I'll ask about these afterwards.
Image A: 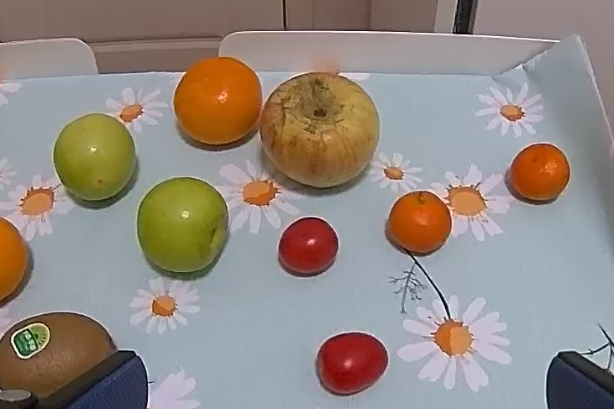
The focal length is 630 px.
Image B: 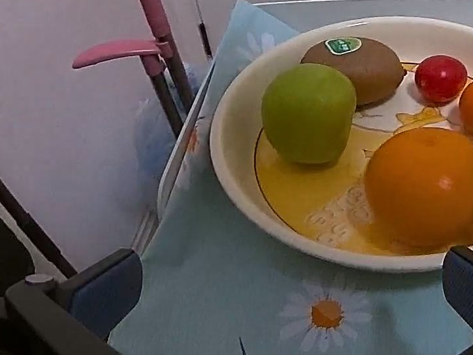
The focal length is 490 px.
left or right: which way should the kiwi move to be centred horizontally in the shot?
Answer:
left
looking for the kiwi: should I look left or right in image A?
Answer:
left
